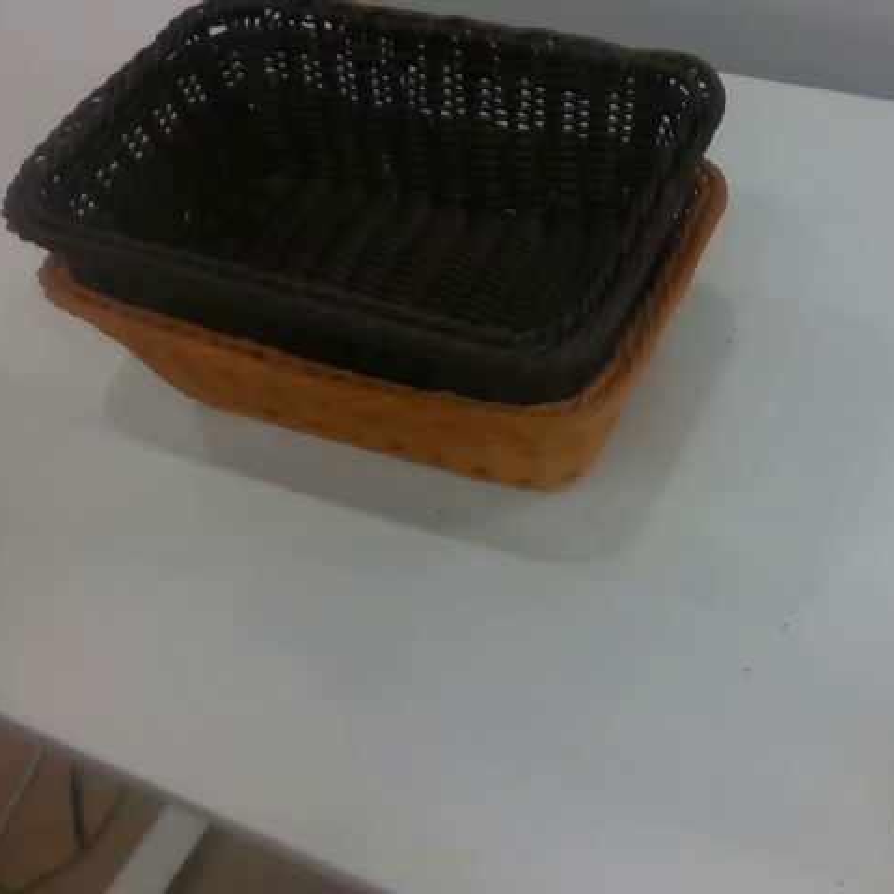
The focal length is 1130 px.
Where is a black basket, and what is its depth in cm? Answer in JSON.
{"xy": [393, 189], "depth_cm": 66.0}
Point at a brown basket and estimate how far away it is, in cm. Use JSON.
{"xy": [412, 419], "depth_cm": 49.6}
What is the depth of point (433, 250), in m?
0.632
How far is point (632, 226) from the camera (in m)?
0.484
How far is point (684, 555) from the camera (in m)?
0.514
